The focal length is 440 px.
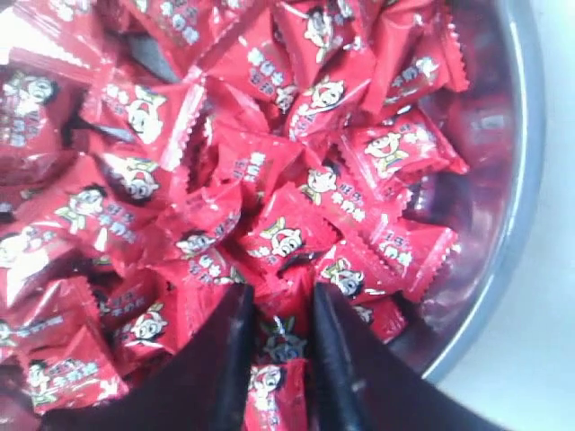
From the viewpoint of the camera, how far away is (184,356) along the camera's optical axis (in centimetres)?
8.0

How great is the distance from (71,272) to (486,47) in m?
0.15

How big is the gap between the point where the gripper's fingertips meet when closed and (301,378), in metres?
0.06

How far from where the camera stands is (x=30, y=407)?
0.545ft

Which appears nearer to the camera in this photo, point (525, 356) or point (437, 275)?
point (437, 275)

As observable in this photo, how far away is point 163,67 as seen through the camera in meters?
0.16

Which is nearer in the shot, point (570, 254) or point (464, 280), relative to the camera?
point (464, 280)

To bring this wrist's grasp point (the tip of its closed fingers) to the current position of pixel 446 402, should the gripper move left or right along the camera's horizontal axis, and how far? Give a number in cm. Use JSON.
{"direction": "right", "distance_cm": 2.5}

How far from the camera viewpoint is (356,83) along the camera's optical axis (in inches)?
5.39

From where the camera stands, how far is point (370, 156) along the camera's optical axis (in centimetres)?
15.2

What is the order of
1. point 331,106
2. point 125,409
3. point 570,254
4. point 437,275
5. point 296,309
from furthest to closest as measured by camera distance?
point 570,254 → point 437,275 → point 331,106 → point 296,309 → point 125,409

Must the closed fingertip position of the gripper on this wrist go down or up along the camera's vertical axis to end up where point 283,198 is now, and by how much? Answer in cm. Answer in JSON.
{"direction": "up", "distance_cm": 3.1}

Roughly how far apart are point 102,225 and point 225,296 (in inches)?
2.33

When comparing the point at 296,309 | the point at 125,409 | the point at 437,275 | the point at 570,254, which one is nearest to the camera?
the point at 125,409

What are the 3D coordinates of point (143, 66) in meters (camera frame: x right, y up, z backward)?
(-0.050, 0.046, -0.156)

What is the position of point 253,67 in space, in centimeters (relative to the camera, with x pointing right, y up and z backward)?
(-1.0, 4.1, -14.1)

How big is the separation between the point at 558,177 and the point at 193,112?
141mm

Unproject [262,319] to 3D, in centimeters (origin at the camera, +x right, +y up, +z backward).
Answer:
(-0.6, -3.1, -11.0)

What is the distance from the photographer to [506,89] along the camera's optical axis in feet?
0.44

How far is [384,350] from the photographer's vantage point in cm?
8.4

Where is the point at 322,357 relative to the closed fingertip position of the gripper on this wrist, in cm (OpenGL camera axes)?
(0.8, -0.4, 2.1)

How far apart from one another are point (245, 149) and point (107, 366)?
0.09 m

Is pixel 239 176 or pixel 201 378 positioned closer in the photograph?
pixel 201 378

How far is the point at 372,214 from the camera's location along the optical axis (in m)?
0.16

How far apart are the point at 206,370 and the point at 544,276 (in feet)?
0.53

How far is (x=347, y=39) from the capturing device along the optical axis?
0.14 metres

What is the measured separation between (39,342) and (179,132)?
0.285 ft
